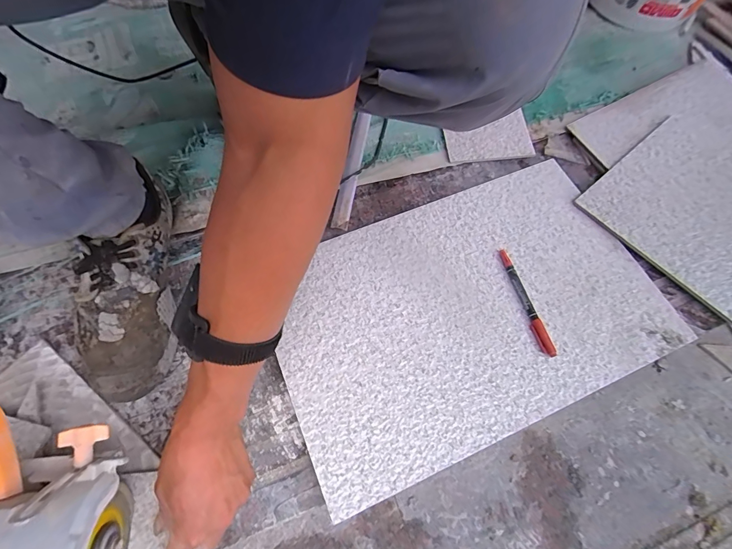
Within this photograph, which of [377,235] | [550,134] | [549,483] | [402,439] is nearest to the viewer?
[402,439]

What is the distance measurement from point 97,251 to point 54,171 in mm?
108

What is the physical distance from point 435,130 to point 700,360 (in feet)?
2.06

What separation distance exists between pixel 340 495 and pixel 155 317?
277 millimetres

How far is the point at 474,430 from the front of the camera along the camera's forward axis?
397mm

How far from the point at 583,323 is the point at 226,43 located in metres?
0.47

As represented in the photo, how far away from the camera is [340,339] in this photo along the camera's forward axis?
0.43 metres

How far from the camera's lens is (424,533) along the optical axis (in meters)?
0.53

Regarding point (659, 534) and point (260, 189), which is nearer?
point (260, 189)

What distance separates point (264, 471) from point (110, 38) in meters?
0.77

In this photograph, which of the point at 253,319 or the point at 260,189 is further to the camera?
the point at 253,319

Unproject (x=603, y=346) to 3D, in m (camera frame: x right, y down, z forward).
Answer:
(0.290, 0.088, 0.443)

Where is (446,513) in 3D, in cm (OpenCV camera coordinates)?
(12.1, 36.1, 54.7)

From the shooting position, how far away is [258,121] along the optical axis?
19.2 centimetres

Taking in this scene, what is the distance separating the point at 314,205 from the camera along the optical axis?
0.22 meters

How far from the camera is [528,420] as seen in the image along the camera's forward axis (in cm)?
40.5

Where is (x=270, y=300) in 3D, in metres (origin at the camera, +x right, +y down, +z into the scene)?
(-0.065, 0.017, 0.245)

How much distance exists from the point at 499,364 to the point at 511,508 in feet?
0.93

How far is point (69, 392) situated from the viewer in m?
0.41

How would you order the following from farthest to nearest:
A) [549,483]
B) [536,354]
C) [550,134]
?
[550,134] → [549,483] → [536,354]

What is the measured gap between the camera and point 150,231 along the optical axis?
0.41 metres

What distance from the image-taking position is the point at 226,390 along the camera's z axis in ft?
0.94

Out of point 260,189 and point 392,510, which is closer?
point 260,189
